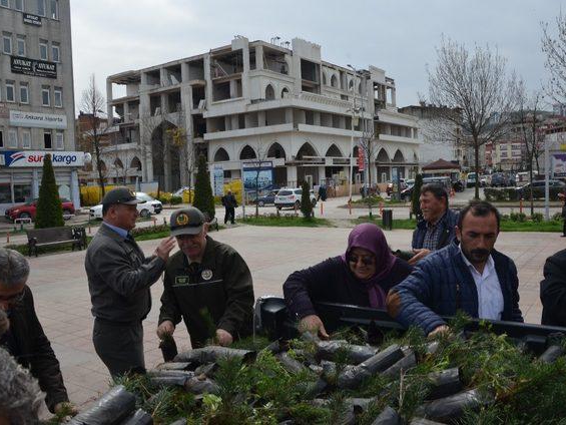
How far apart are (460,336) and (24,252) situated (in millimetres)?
17377

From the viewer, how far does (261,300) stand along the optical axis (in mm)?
3228

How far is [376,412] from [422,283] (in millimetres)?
1371

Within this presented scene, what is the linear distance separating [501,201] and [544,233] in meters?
16.9

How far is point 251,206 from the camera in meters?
44.3

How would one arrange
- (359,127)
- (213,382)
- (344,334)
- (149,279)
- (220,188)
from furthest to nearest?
(359,127) → (220,188) → (149,279) → (344,334) → (213,382)

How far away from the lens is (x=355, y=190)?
63702mm

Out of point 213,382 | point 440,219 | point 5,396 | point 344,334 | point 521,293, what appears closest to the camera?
point 5,396

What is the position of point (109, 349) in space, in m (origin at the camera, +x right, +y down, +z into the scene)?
(-1.16, 0.92, 3.73)

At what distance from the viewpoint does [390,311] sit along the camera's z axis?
2762 mm

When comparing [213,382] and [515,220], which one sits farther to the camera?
[515,220]

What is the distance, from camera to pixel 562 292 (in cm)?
317

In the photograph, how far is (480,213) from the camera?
305 cm

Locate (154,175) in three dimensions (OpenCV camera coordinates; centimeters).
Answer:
(-1786, -510, 7743)

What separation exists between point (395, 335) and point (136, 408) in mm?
1260

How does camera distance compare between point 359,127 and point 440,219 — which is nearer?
point 440,219

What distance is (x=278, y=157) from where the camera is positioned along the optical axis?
223ft

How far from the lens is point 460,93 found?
2833cm

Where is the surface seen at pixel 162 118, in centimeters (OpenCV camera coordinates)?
(-1517, -1183, 7011)

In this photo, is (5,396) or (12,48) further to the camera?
(12,48)

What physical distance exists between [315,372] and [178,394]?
0.52m

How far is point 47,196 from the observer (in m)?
18.8

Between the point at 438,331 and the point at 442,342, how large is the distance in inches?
7.9
